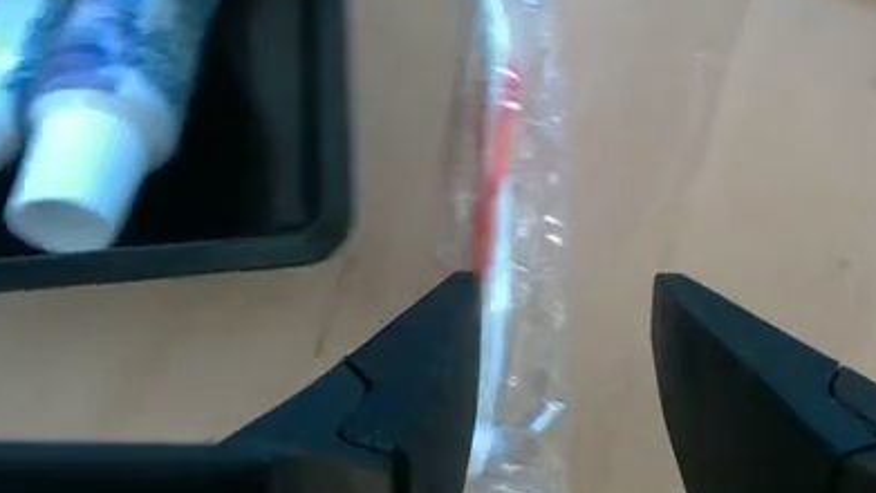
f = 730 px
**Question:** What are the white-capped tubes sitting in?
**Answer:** They're in the black tray.

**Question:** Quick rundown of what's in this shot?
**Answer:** A dark two-fingered gripper is over a light wood surface with a red and white item in clear plastic wrap between its fingers, and a black tray holding tubes with white caps is at the upper left.

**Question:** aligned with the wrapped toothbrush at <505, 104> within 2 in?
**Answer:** Yes

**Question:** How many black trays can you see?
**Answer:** There is one black tray.

